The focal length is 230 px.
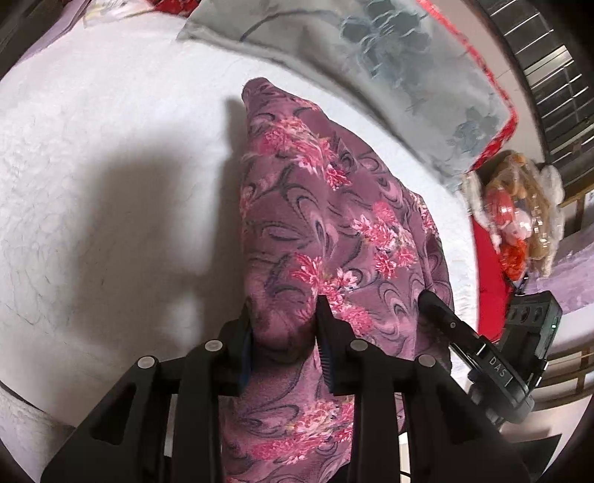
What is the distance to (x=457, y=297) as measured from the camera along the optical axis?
31.9 centimetres

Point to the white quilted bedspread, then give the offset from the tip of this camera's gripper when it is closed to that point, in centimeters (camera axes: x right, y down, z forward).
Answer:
(111, 167), offset (-13.9, -9.5, 0.3)

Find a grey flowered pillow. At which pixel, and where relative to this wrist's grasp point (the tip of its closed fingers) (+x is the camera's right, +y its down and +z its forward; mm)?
[371, 63], offset (119, -291, 104)

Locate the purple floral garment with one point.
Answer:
(326, 223)

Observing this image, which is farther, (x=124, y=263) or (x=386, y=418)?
(x=124, y=263)

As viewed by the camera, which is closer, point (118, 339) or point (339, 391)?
point (339, 391)

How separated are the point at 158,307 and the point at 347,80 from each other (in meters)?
0.347

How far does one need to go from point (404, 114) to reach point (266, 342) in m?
0.379

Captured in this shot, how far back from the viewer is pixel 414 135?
321mm

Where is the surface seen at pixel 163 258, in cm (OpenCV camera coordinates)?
(-8.5, 1.0, 14.0)

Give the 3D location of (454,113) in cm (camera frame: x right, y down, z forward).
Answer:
(29.2, -22.9, 27.1)

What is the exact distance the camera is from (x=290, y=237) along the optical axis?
0.346ft

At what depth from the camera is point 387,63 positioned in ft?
0.756

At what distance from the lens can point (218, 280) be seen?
0.155 m

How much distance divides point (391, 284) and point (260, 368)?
0.340 feet

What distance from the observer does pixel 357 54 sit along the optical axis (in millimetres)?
224

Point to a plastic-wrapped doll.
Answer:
[516,212]

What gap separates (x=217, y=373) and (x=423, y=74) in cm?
41.5

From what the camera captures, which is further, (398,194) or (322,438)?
(398,194)

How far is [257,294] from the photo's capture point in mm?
97

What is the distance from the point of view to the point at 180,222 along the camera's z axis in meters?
0.153
